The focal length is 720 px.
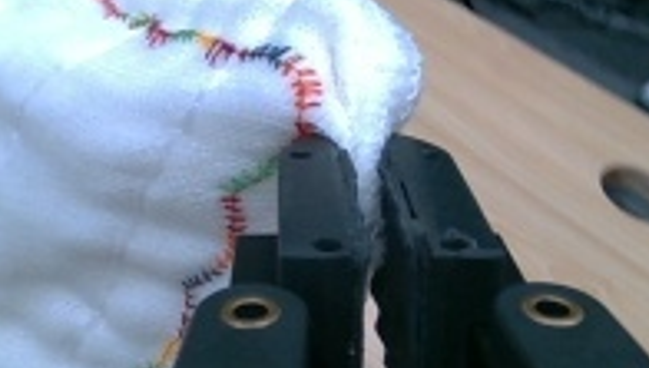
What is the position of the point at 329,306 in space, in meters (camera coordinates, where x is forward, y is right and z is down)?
(0.077, 0.000, 0.013)

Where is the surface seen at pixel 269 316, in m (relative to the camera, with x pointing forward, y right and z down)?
(0.070, -0.005, 0.013)

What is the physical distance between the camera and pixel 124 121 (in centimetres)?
13.6

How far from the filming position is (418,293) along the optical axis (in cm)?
7.8

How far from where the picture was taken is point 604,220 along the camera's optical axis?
1.401 feet

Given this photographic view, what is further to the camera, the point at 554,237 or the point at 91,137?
the point at 554,237

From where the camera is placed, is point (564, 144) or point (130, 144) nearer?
point (130, 144)

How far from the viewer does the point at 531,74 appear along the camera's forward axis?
52.1 cm

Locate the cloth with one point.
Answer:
[11, 180]

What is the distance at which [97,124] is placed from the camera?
138 mm

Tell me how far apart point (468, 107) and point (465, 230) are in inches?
16.09

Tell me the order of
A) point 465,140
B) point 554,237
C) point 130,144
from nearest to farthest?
point 130,144, point 554,237, point 465,140

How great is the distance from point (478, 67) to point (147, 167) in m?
0.41

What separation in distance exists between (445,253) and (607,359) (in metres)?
0.02

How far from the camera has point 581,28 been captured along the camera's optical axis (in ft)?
6.57

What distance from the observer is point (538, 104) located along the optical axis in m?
0.50

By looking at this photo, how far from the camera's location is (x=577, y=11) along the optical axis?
204.4 cm

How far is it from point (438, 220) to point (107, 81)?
8.3 centimetres
